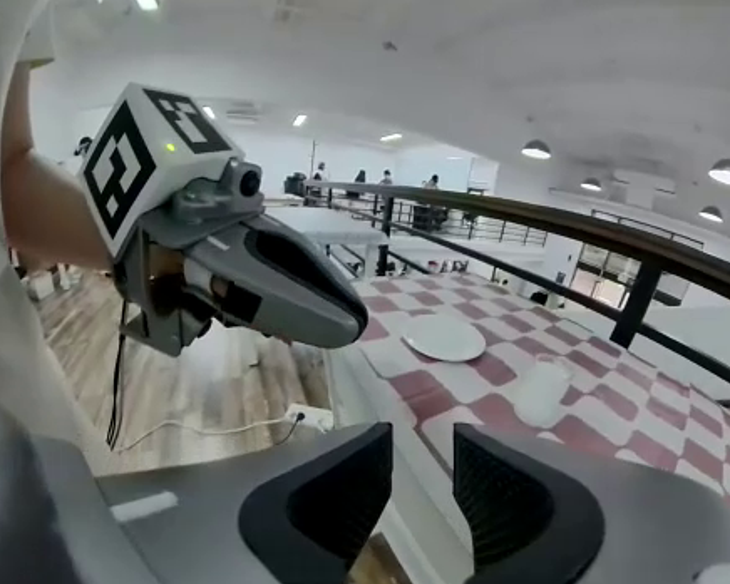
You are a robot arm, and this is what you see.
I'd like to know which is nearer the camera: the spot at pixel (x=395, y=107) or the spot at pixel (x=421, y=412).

the spot at pixel (x=421, y=412)

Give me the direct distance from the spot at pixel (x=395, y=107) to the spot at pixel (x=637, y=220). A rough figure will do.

approximately 5.2 m

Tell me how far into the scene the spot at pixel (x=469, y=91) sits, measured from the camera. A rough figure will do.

approximately 3.2 m

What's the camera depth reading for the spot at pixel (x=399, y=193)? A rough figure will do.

approximately 1.4 m

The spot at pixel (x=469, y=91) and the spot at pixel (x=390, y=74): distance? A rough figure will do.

approximately 1.3 m

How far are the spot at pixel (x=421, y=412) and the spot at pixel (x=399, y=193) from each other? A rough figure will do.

approximately 1.3 m

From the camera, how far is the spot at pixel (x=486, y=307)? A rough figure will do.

approximately 0.6 m

